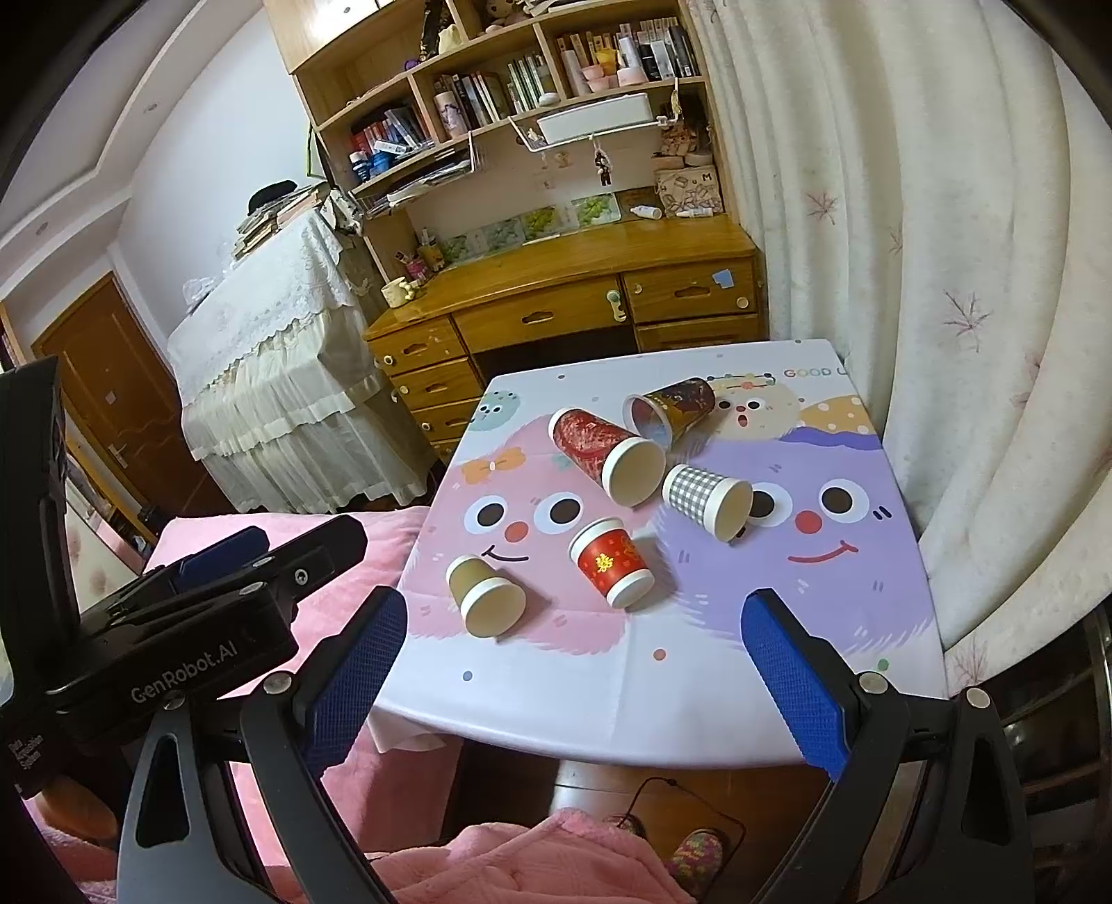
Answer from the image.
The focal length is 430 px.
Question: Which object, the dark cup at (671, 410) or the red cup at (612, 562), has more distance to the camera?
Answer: the dark cup

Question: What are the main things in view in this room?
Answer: Paper cups on a table with a cartoon tablecloth, a wooden desk with shelves, curtains, a door and a black and blue gripper.

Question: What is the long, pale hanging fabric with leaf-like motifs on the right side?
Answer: A curtain

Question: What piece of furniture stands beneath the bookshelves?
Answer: A wooden desk with drawers

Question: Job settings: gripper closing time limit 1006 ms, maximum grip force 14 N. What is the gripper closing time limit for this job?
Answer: 1006 ms

